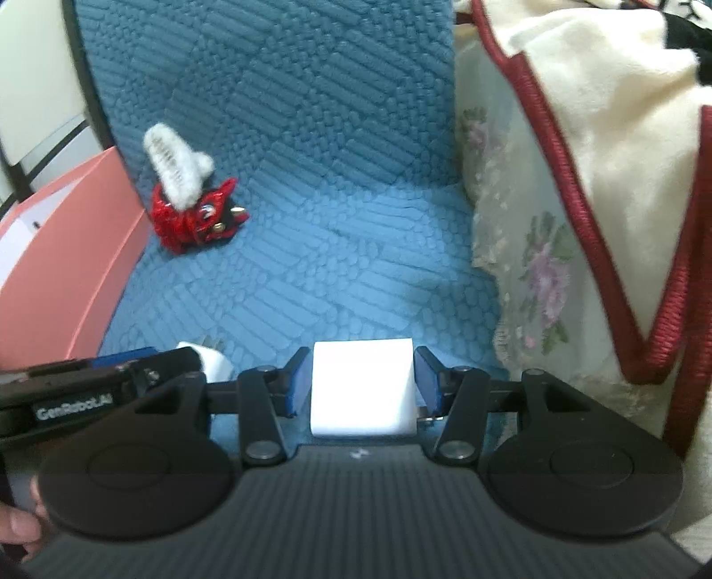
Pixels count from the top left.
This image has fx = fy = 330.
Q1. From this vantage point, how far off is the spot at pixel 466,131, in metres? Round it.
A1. I'd estimate 0.29 metres.

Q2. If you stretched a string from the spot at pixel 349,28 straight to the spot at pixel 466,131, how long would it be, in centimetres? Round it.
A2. Around 15 centimetres, point to point.

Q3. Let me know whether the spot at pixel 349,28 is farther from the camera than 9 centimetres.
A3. yes

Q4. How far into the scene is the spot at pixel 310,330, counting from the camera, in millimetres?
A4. About 242 millimetres from the camera.

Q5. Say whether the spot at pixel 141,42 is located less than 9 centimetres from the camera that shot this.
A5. no

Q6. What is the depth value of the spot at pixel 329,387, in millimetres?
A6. Close to 131 millimetres.

